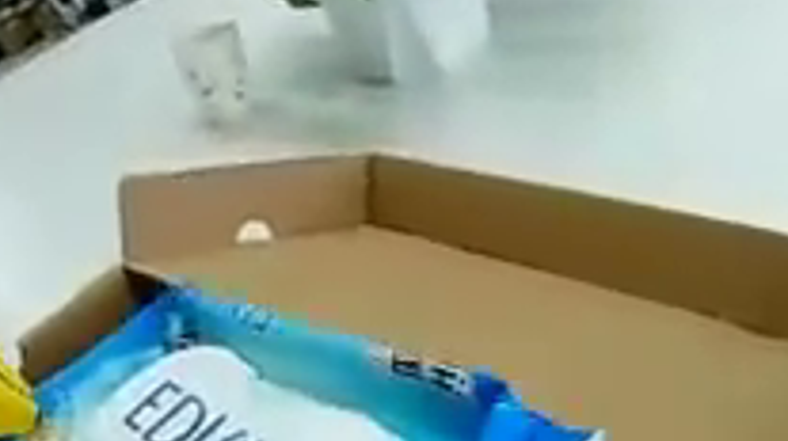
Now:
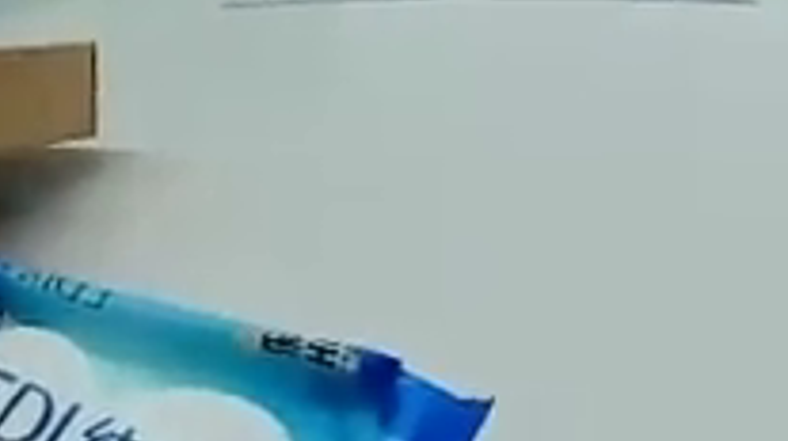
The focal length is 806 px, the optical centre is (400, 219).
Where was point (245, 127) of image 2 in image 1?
out of view
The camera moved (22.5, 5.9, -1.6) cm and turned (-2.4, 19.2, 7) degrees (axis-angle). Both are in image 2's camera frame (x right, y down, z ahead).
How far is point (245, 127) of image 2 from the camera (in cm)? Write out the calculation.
Match in image 1: out of view, so can't triangulate
Depth: about 33.3 cm
